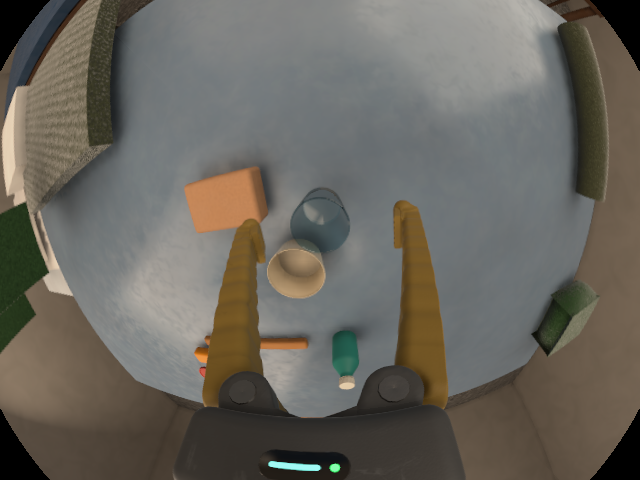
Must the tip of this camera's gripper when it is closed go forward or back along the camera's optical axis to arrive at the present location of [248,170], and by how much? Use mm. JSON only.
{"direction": "forward", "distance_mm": 66}

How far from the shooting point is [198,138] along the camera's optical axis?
324 mm

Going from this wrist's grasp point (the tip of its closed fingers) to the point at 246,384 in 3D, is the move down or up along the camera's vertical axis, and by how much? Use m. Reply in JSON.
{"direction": "down", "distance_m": 0.061}

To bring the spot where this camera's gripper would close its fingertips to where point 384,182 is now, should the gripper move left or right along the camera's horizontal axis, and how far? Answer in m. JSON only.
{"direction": "right", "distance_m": 0.102}

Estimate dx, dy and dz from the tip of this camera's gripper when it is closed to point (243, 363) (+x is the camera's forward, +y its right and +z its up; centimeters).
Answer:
(-16.4, -3.6, -6.1)

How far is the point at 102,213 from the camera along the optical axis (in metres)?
0.39

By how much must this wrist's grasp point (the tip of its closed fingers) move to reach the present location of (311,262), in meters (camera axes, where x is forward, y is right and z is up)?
(0.180, -0.024, -0.058)

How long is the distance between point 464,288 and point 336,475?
0.54 meters

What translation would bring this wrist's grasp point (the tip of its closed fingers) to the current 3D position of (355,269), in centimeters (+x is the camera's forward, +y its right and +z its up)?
(18.5, 6.2, -7.3)

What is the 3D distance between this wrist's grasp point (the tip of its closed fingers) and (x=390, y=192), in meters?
0.18

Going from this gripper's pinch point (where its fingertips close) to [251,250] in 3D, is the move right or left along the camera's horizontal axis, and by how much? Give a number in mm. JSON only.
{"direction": "left", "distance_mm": 68}

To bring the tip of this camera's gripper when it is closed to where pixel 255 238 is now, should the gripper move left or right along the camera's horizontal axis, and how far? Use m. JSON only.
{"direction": "left", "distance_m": 0.068}

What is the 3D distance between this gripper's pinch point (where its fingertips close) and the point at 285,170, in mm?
166

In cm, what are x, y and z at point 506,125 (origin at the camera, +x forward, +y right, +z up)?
(28.1, 37.7, 23.1)

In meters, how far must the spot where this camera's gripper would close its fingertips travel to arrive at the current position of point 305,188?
0.15

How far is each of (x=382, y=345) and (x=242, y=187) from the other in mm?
496

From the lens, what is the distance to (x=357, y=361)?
0.41 meters

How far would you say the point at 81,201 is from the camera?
1.222ft

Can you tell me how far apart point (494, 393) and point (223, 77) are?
15.151 ft

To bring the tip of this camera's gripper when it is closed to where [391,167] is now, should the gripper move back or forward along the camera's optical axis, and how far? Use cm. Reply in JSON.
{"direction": "forward", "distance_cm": 10.6}
